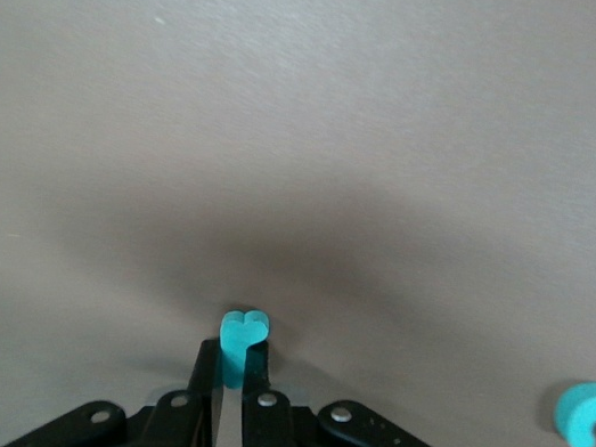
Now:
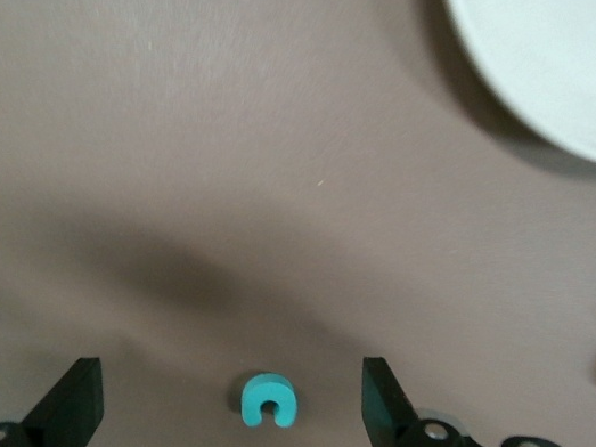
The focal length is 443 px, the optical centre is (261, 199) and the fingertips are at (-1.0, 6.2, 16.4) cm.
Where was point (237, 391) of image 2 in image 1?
[548, 409]
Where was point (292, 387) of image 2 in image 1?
out of view
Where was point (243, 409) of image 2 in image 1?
[566, 433]
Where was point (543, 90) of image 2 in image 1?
out of view
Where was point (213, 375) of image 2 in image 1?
[509, 390]
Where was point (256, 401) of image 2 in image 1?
[585, 421]
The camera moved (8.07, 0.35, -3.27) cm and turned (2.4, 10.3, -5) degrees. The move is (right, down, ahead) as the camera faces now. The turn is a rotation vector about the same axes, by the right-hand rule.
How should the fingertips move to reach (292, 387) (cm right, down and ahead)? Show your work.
In image 1: out of view, so can't triangulate
Estimated depth ~ 19.8 cm
Right of the camera = (x - centre x) * depth / focal length = (292 - 261) * 19.8 / 443 = 1.4 cm
Down from the camera = (y - centre y) * depth / focal length = (387 - 199) * 19.8 / 443 = 8.4 cm
From the fingertips = (right, down, depth) - fingertips = (1.4, 8.4, 19.8) - (-1.0, 6.2, 16.4) = (2.4, 2.2, 3.4) cm
Would closing now pinch that exact spot? no
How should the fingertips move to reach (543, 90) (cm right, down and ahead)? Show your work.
In image 1: out of view, so can't triangulate
Estimated depth ~ 18.2 cm
Right of the camera = (x - centre x) * depth / focal length = (543 - 261) * 18.2 / 443 = 11.6 cm
Down from the camera = (y - centre y) * depth / focal length = (90 - 199) * 18.2 / 443 = -4.5 cm
From the fingertips = (right, down, depth) - fingertips = (11.6, -4.5, 18.2) - (-1.0, 6.2, 16.4) = (12.6, -10.7, 1.8) cm
Would closing now pinch that exact spot? no
